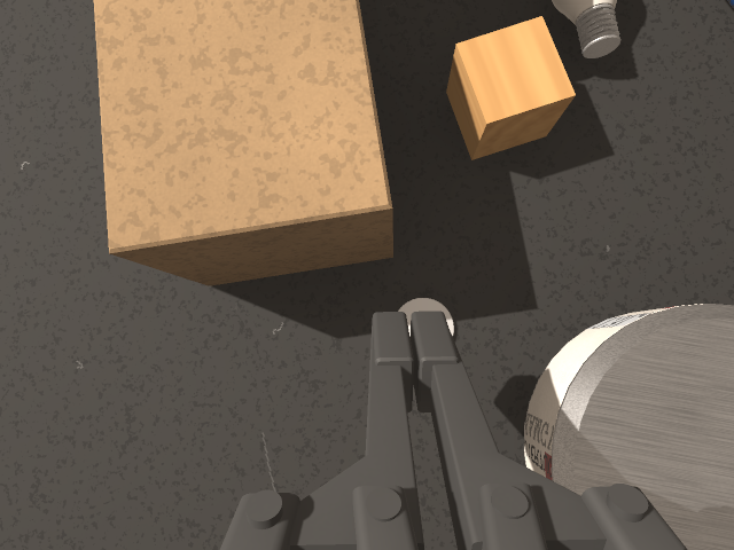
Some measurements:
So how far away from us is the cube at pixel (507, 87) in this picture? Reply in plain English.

139 millimeters.

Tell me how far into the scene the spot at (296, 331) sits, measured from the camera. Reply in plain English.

Roughly 159 millimeters.

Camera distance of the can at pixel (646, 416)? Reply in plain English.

It's roughly 115 millimeters from the lens.

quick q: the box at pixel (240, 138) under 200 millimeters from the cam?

Yes

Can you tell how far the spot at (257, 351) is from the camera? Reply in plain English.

I'd say 159 millimeters.

